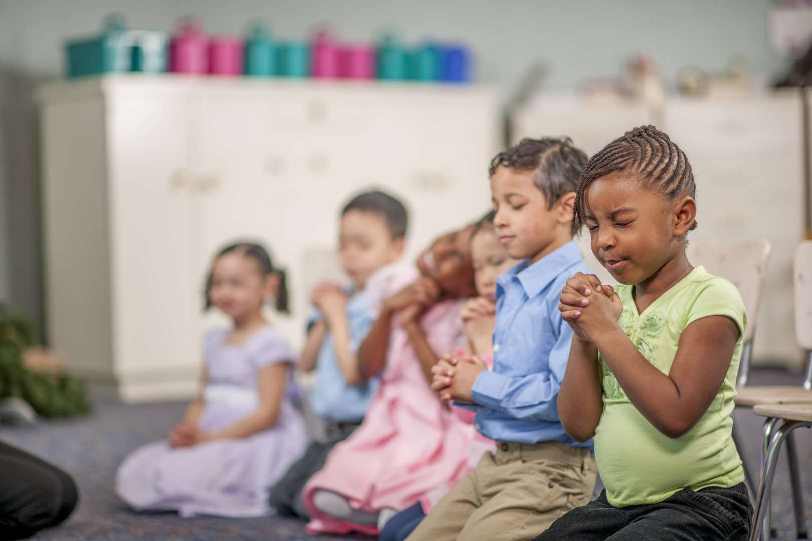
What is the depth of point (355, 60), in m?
8.797
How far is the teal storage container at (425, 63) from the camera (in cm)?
893.7
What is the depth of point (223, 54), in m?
8.531
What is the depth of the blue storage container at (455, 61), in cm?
902.3
